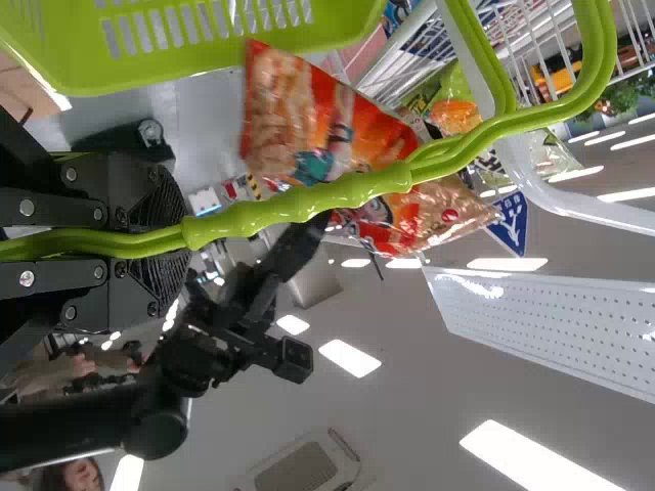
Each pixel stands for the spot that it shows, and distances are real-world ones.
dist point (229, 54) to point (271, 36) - 3.7 centimeters
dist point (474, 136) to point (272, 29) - 23.3 centimeters
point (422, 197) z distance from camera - 39.2 centimeters
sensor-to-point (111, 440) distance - 43.2 centimeters
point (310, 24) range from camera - 32.3 centimeters
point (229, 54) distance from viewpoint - 31.9 centimeters
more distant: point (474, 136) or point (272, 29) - point (272, 29)
